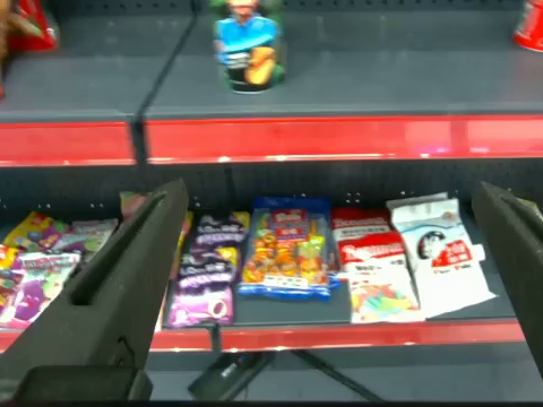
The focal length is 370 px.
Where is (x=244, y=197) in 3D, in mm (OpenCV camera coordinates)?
(-55, -12, 809)

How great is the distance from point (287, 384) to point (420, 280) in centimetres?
48.5

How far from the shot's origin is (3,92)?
1.356ft

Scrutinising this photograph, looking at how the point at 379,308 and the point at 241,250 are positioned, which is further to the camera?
the point at 241,250

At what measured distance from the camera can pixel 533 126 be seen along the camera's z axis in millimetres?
324

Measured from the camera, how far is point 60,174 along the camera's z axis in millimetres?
817

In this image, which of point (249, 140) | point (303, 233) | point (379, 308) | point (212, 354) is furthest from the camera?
point (212, 354)

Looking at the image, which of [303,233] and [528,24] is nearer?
[528,24]

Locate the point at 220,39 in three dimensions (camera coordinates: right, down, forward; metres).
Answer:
(-0.047, -0.154, 0.356)

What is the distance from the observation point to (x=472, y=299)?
2.056ft

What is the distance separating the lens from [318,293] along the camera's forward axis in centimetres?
63.8

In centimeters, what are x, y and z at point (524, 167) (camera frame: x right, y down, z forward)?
(53.6, -7.5, 73.8)

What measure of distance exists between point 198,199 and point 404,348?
664 millimetres

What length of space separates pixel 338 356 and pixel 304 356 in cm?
9.0

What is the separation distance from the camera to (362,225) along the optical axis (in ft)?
2.418

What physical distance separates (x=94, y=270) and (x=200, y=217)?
72.1 centimetres

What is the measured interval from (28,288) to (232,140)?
22.30 inches

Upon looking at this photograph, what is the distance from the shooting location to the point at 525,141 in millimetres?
328

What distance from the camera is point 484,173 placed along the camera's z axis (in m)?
0.750

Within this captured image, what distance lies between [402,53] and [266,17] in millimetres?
189

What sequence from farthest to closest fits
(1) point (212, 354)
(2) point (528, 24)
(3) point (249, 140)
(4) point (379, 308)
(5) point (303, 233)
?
(1) point (212, 354) > (5) point (303, 233) > (4) point (379, 308) > (2) point (528, 24) > (3) point (249, 140)

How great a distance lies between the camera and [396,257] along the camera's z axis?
65.3cm

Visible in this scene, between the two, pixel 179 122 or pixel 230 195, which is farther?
pixel 230 195
